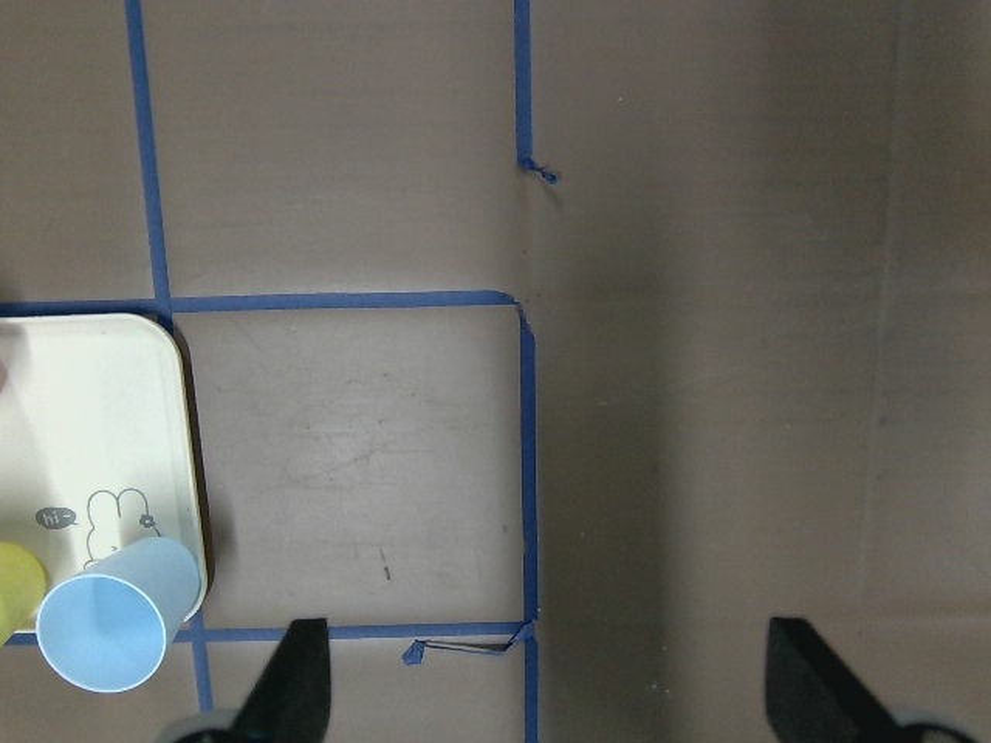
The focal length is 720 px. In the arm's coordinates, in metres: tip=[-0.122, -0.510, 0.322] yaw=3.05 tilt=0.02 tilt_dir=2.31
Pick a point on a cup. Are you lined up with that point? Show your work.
Cup: at (109, 623)
Spot straight below the gripper: (512, 396)
Offset right in the image: about -0.272 m
Offset up in the image: about -0.139 m
Image right, in the arm's axes = (cos(yaw), sin(yaw)) = (cos(3.05), sin(3.05)) = (-0.996, 0.091)
Image up, in the arm's axes = (-sin(yaw), cos(yaw)) = (-0.091, -0.996)
Move = offset right * image right + offset up * image up = -0.272 * (-0.996, 0.091) + (-0.139) * (-0.091, -0.996) = (0.284, 0.114) m
Goal = tip + move = (-0.122, -0.510) + (0.284, 0.114) = (0.162, -0.396) m
Distance to move = sqrt(0.284^2 + 0.114^2) = 0.306 m
Lined up (within 0.02 m)? 0.306 >= 0.02, so no
